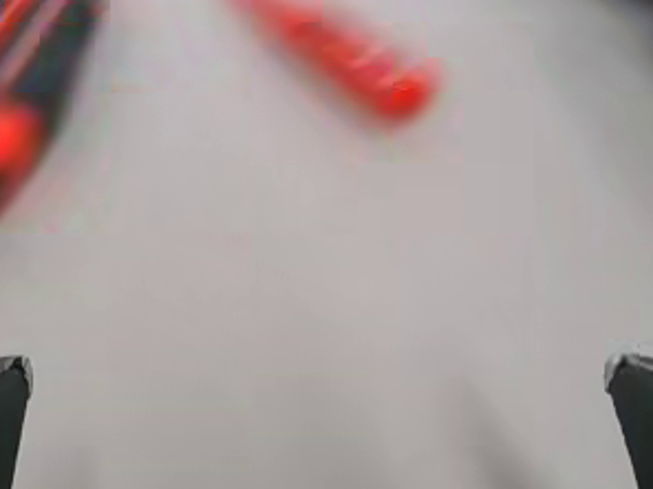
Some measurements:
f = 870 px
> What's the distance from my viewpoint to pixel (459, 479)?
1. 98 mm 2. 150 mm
2
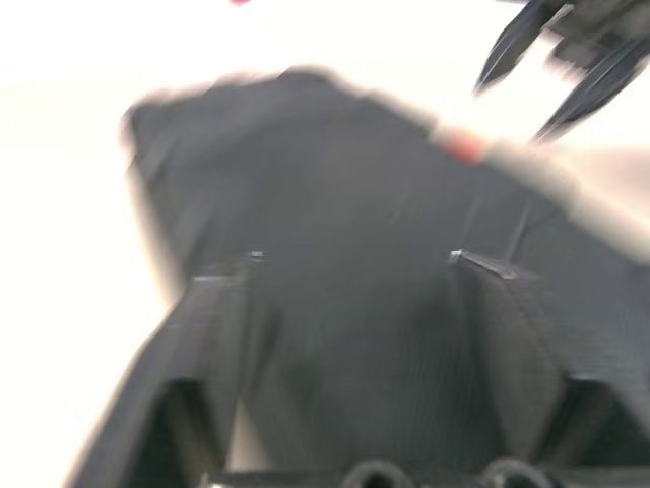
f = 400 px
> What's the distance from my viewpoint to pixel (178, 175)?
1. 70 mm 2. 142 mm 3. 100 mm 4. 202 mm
4
